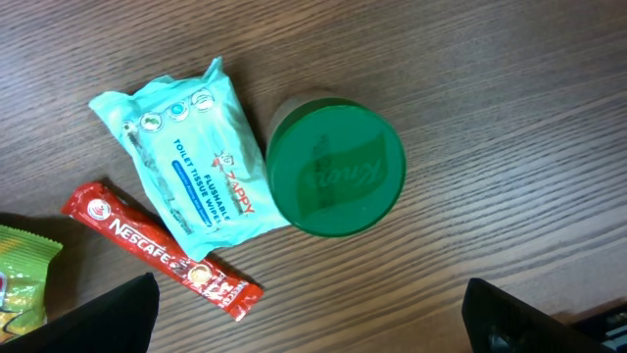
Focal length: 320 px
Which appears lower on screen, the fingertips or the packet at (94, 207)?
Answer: The fingertips.
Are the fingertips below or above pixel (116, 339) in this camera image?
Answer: Above.
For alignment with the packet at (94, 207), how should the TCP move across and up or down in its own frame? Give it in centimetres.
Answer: 14.7 centimeters left and 3.7 centimeters down.
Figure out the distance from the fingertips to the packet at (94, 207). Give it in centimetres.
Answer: About 18.9 centimeters.
